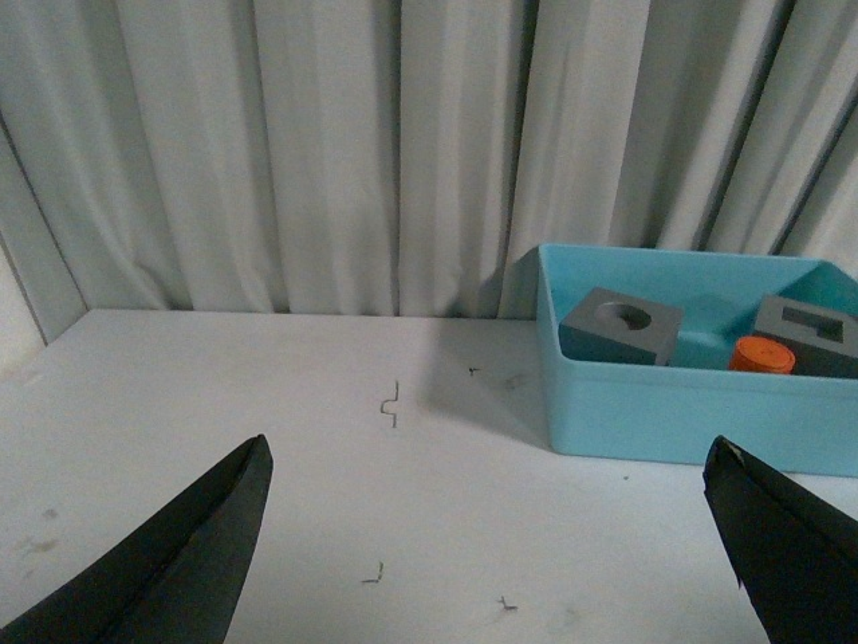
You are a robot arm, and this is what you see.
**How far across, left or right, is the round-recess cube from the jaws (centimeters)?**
16.7 cm right

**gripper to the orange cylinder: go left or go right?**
right

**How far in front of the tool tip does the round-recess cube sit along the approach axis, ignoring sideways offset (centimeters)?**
34.9 cm

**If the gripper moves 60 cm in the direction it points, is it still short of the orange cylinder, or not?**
no

